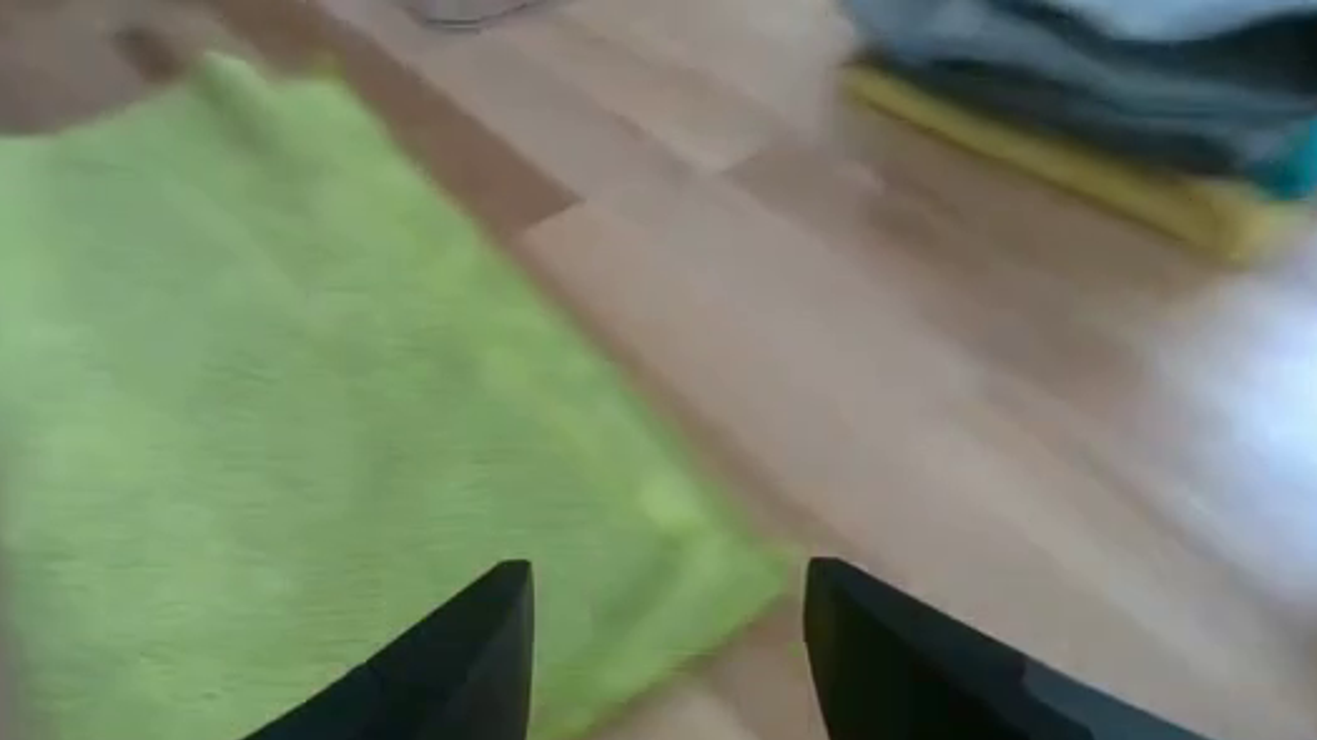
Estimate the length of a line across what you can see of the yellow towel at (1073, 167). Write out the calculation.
Real span ≈ 15.5 cm
Edge pixels: (852, 94), (1283, 237)
Span in pixels = sqrt((1283 - 852)^2 + (237 - 94)^2) = 454 px
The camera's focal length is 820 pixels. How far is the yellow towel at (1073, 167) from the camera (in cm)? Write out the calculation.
Distance from the camera = focal length * real span / span in pixels = 820 * 15.5 / 454 = 28.0 cm
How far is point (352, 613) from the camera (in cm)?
19.3
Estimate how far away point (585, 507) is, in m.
0.21
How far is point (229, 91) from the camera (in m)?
0.33
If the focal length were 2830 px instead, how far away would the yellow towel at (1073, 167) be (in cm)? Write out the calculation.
Distance from the camera = focal length * real span / span in pixels = 2830 * 15.5 / 454 = 96.6 cm
